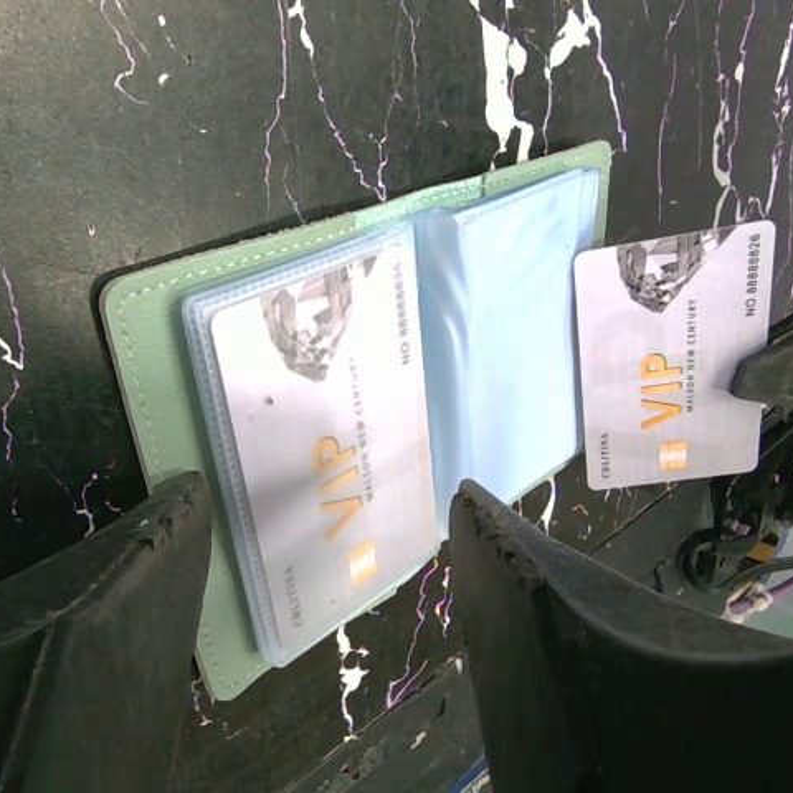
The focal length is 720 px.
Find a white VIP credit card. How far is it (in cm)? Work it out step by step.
Position in the image: (668, 293)
Endpoints: (581, 361), (752, 350)
Size in the image = sqrt((752 - 581)^2 + (361 - 350)^2) = 171 px
Actual size ≈ 5.0 cm
Depth = focal length * actual size / size in the image = 720 * 5.0 / 171 = 21.1 cm
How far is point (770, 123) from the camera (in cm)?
29.3
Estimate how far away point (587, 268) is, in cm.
20.5
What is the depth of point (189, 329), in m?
0.131
